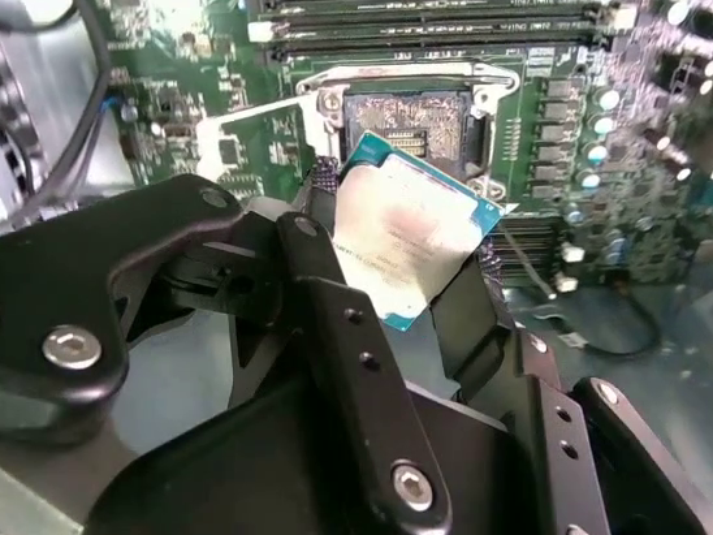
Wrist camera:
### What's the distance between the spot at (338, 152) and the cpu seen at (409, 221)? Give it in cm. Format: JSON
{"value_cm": 11.9}

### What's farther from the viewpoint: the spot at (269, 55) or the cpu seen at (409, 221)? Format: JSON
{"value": "spot at (269, 55)"}

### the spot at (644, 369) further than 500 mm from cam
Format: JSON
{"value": false}

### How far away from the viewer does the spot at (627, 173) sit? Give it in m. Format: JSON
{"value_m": 0.261}

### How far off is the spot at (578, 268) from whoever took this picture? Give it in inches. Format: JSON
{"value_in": 10.9}

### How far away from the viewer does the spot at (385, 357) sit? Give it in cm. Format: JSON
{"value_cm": 8.0}

